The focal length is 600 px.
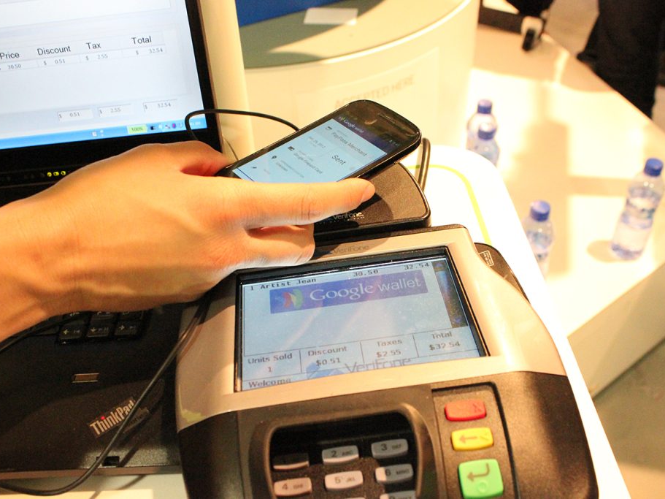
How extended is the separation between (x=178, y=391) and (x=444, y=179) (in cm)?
33

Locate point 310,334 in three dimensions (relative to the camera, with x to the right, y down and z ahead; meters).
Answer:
(-0.01, 0.05, 0.39)

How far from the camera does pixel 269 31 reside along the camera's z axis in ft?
2.56

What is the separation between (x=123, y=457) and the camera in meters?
0.39

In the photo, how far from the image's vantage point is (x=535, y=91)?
1198 mm

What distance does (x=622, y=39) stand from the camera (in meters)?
1.40

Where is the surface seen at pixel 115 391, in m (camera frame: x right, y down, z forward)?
(-0.15, 0.10, 0.42)

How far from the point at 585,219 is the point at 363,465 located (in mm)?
723

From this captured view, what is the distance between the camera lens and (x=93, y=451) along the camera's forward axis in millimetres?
394

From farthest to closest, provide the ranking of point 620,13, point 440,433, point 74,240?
1. point 620,13
2. point 74,240
3. point 440,433

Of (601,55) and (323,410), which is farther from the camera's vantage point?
(601,55)

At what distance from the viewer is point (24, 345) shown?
0.46 m

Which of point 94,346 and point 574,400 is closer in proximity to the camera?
point 574,400

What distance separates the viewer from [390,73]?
0.73 m

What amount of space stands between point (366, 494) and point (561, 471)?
0.11m

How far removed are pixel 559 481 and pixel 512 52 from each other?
115cm

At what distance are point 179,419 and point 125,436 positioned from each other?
59 millimetres

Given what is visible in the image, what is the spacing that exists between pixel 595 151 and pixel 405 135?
695 millimetres

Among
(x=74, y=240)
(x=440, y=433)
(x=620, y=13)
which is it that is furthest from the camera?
(x=620, y=13)

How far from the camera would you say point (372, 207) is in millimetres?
472

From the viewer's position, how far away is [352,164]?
1.51 ft

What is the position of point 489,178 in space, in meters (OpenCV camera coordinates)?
(0.15, -0.07, 0.58)

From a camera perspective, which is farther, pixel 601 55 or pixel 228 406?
pixel 601 55
